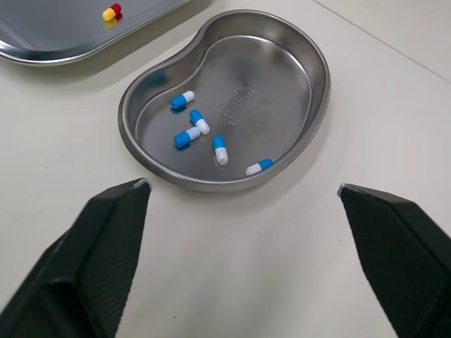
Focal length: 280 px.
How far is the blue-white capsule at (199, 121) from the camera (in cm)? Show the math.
True size ≈ 2.0 cm
Opposite edges: (192, 110), (207, 133)
Size in the image = √((207 - 192)² + (133 - 110)²) = 27 px
Depth = focal length · true size / size in the image = 280 · 2.0 / 27 = 20.7 cm
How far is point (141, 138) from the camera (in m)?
0.185
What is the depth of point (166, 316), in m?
0.141
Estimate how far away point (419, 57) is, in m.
0.274
